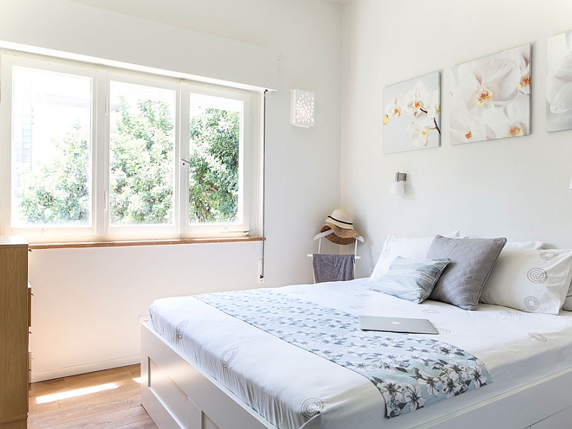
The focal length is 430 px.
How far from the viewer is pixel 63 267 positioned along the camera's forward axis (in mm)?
2871

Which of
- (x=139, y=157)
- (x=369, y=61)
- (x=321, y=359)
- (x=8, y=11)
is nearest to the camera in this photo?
(x=321, y=359)

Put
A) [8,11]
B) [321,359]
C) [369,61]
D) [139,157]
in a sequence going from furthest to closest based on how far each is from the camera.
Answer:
1. [369,61]
2. [139,157]
3. [8,11]
4. [321,359]

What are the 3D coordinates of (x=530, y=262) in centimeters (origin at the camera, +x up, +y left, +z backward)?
(-26, -136, -239)

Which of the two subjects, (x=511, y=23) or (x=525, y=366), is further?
(x=511, y=23)

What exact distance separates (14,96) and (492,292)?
3.23 metres

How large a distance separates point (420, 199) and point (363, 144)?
83 centimetres

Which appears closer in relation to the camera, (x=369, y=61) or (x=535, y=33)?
(x=535, y=33)

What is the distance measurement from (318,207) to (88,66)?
89.7 inches

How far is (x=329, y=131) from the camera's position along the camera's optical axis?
417cm

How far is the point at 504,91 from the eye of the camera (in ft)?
9.37

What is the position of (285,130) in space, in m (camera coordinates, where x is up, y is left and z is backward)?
(0.77, 0.00, -3.90)

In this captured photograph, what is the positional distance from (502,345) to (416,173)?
197cm

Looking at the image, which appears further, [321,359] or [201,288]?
[201,288]

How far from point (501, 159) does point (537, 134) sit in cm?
27

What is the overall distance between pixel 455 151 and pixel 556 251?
42.7 inches

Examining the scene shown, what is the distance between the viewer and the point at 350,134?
414 cm

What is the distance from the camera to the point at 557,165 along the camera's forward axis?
8.56 feet

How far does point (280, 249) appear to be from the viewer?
392 centimetres

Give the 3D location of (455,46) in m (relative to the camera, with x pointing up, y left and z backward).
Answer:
(1.25, -1.26, -3.19)

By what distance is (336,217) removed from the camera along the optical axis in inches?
155

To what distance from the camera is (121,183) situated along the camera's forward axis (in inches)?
125

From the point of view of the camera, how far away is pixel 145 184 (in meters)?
3.28
